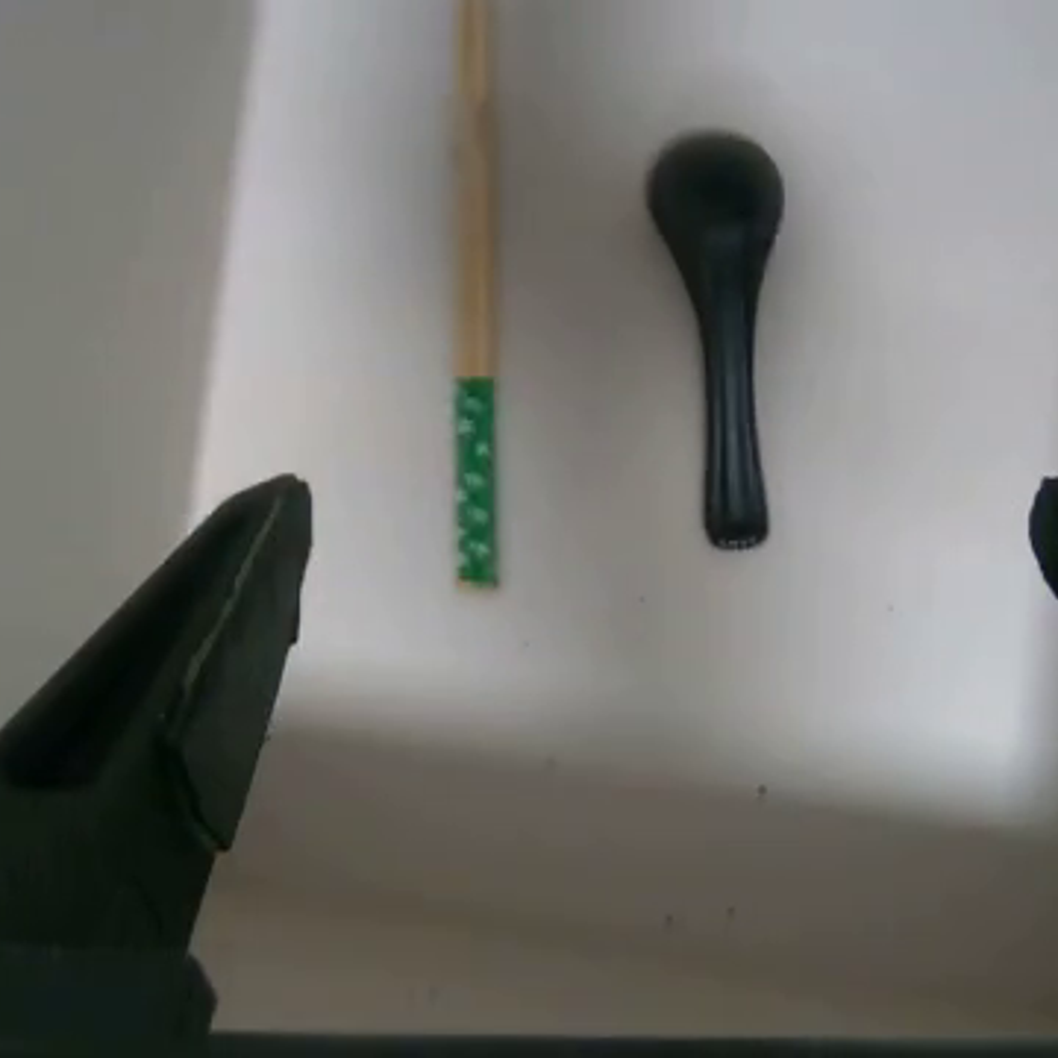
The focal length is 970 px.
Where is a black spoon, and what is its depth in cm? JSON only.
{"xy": [712, 192], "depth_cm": 31.8}
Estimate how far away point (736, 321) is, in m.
0.324
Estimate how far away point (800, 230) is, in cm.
33.1
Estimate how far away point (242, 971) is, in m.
0.310
